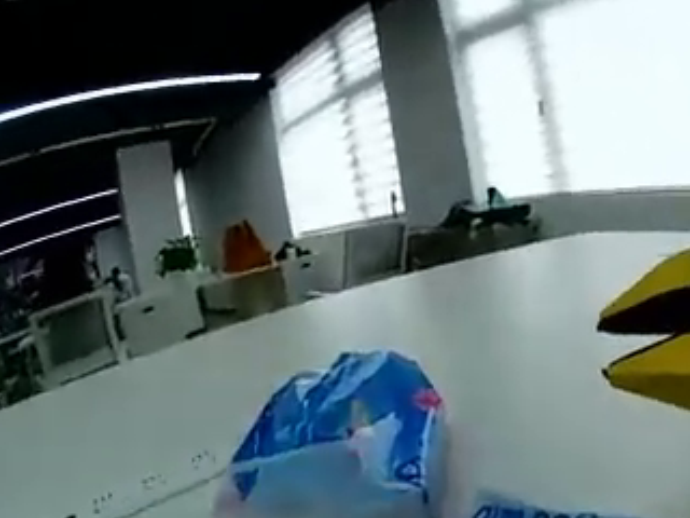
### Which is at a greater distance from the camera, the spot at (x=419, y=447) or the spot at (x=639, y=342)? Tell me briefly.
The spot at (x=639, y=342) is more distant.

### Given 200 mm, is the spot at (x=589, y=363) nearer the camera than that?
No

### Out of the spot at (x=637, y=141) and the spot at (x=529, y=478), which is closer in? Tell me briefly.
Should be the spot at (x=529, y=478).

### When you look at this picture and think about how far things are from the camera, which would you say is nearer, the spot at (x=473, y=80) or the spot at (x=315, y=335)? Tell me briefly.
I'd say the spot at (x=315, y=335).

